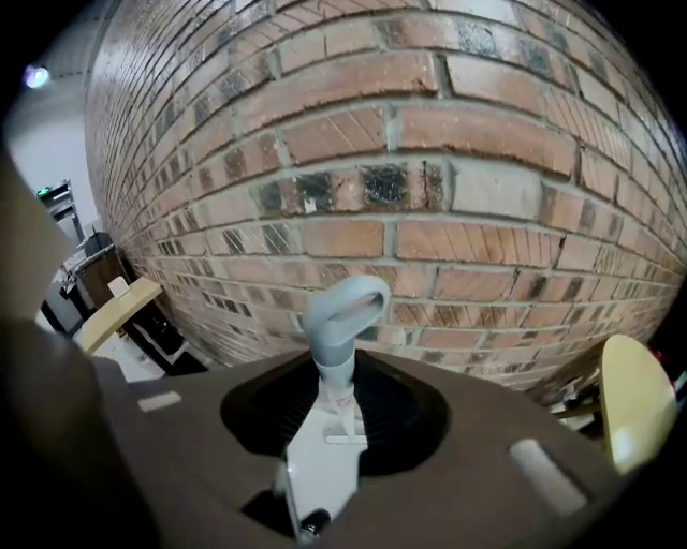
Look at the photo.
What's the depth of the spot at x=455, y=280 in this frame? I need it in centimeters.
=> 18.6 cm.
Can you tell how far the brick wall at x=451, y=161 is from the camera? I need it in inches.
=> Around 4.9 in.
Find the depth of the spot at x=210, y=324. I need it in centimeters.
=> Roughly 53.7 cm from the viewpoint.
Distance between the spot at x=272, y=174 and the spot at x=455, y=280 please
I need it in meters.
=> Best guess: 0.274 m.
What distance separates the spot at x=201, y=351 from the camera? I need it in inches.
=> Roughly 40.8 in.
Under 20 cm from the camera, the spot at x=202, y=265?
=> nope
